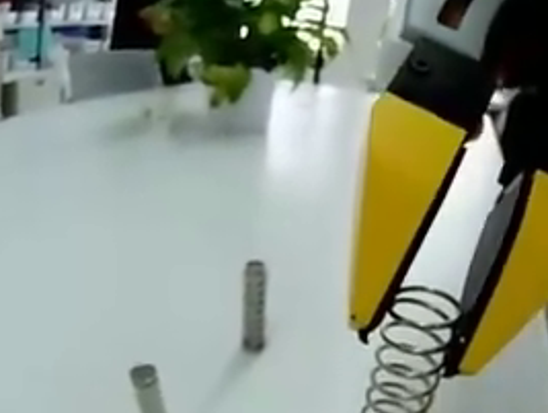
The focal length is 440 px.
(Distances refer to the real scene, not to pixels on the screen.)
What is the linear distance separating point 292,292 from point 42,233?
0.884 ft

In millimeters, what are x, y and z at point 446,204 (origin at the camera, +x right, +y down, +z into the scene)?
(220, -5, 529)

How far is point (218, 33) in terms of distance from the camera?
76.9 centimetres

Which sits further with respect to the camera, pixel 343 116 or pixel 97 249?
pixel 343 116

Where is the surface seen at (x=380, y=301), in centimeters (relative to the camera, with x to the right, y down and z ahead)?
(1.9, 1.7, 7.7)

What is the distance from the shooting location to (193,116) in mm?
1007

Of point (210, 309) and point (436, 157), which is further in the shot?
point (210, 309)

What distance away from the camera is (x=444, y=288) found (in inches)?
13.06

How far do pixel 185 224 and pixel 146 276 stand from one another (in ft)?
0.337

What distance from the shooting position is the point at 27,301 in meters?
0.293

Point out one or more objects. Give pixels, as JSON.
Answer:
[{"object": "small steel spring", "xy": [405, 383]}]

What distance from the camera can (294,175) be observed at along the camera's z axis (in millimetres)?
599

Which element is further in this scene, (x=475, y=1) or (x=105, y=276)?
(x=105, y=276)

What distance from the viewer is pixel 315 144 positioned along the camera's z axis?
31.41 inches

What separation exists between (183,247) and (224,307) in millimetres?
103

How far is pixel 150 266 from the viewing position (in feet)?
1.154

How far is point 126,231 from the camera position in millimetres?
413

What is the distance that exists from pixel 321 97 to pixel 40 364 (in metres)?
1.401
